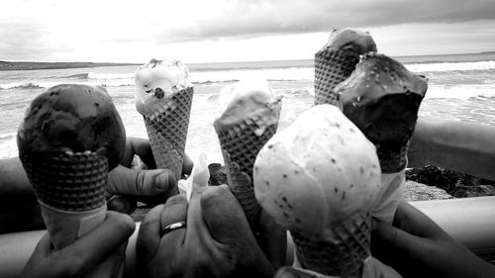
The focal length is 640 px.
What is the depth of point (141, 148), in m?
0.704
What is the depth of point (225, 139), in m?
0.486
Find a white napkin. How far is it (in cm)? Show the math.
Location: (195, 177)
Edge pixels: (183, 195), (205, 154)
Span in pixels = √((205 − 183)² + (195 − 154)²) = 47 px
True span ≈ 4.0 cm
Distance from the camera = focal length × true span / span in pixels = 640 × 4.0 / 47 = 54.5 cm
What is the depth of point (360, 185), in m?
0.383
